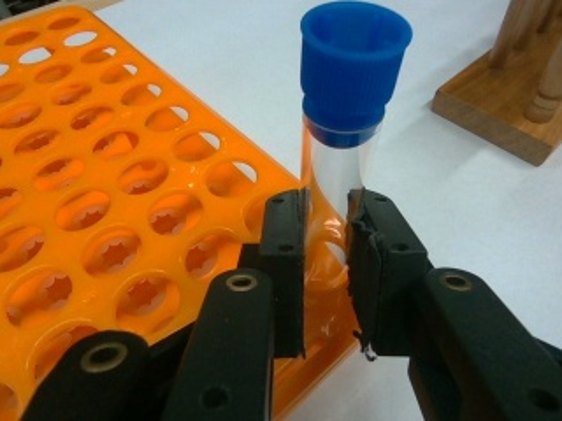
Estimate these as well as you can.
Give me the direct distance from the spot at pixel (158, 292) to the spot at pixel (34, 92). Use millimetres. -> 122 mm
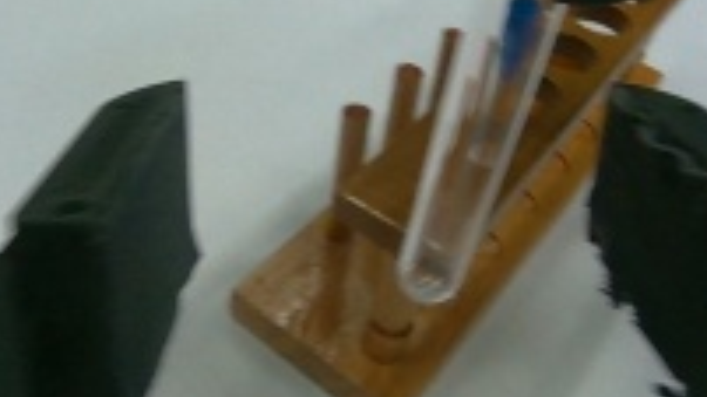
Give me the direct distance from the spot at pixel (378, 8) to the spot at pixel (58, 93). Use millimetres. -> 178 mm
